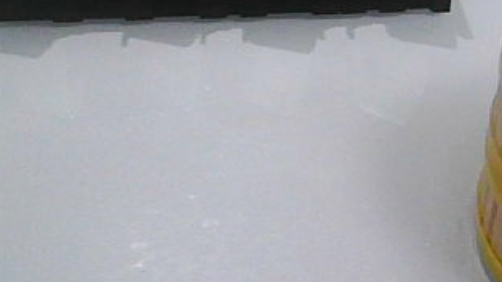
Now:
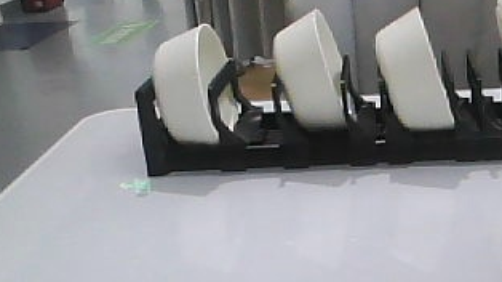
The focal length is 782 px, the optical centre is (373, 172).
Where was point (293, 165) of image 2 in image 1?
[135, 16]
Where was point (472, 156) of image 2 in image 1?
[329, 8]
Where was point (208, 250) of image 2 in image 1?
[46, 136]
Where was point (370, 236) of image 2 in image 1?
[220, 117]
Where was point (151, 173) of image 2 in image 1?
out of view
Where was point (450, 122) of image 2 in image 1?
out of view
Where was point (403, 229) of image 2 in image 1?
[255, 108]
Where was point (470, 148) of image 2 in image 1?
out of view
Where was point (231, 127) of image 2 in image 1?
out of view
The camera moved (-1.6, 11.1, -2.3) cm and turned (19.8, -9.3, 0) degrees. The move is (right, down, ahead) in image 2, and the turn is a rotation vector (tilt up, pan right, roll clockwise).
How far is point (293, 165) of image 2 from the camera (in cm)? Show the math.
Match in image 1: (135, 16)
Lens distortion: small
With the camera's turn undone = (135, 16) rotated by (-19.8, 9.3, 0) degrees = (271, 290)
Disparity in y = 290 - 165 = 125 px
Pixels from centre = 290 - 172 = 118 px
Depth = (focal length × move down - pixels from centre × move ahead) / disparity = (782 × 11.1 - 118 × (-2.3)) / 125 = (8680.2 - (-271.4)) / 125 = 8951.6 / 125 = 71.6 cm
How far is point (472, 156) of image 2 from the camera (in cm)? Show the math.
Match in image 1: (329, 8)
Lens distortion: small
With the camera's turn undone = (329, 8) rotated by (-19.8, 9.3, 0) degrees = (457, 282)
Disparity in y = 282 - 156 = 126 px
Pixels from centre = 282 - 172 = 110 px
Depth = (focal length × move down - pixels from centre × move ahead) / disparity = (782 × 11.1 - 110 × (-2.3)) / 126 = (8680.2 - (-253)) / 126 = 8933.2 / 126 = 70.9 cm
